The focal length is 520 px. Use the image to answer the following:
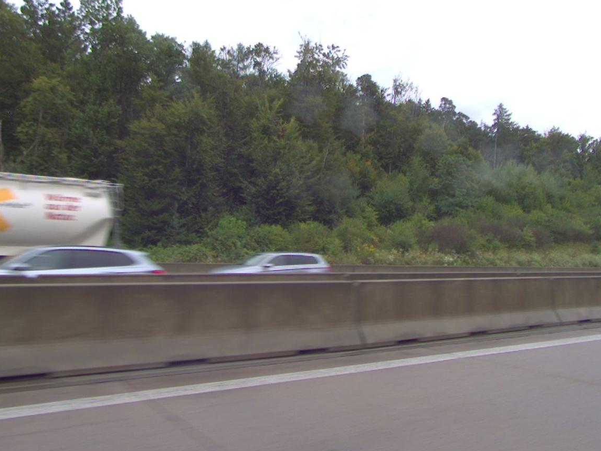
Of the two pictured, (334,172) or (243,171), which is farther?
(243,171)

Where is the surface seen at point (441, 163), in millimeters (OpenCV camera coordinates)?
(19277, -8195, 75624)

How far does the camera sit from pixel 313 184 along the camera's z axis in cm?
5830

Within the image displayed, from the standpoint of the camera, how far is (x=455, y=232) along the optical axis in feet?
159

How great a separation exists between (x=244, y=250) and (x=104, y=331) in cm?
3477

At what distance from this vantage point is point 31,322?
5459 millimetres

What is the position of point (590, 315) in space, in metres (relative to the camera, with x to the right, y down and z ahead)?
(6.67, 2.02, 13.01)

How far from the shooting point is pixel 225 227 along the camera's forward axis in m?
40.9

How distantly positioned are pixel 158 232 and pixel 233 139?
159 feet

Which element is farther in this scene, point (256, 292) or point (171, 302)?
point (256, 292)

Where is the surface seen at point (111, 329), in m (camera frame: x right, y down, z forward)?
(-2.29, 1.22, 5.99)

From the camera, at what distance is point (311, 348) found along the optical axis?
25.3ft

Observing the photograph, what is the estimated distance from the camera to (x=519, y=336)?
32.1 feet

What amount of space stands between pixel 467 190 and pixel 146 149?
152 feet

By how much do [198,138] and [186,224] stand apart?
8330 millimetres

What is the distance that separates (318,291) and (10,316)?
4355 mm

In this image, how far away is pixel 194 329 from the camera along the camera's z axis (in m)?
6.68

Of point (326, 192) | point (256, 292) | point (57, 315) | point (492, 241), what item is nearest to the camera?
point (57, 315)

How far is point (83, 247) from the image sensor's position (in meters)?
17.0

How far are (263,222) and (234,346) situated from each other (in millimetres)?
38148

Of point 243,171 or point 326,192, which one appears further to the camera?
point 243,171

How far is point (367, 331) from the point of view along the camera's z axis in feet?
27.6

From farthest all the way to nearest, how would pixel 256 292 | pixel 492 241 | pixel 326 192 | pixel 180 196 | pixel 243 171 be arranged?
pixel 243 171 > pixel 326 192 > pixel 492 241 > pixel 180 196 > pixel 256 292
